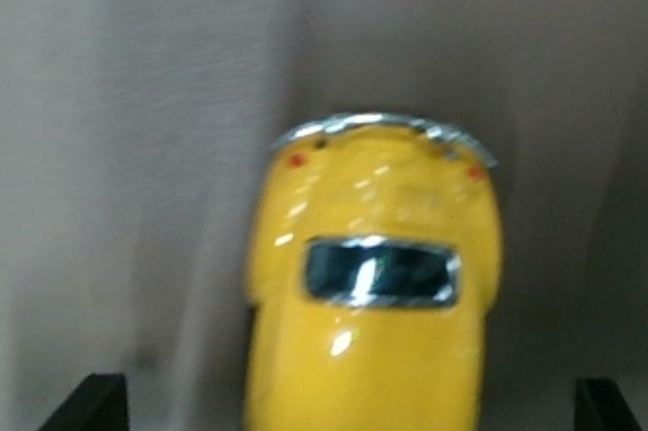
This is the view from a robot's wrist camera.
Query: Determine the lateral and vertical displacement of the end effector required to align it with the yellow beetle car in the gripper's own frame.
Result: Right: 0.6 cm / up: 3.8 cm
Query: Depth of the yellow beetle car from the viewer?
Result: 11.9 cm
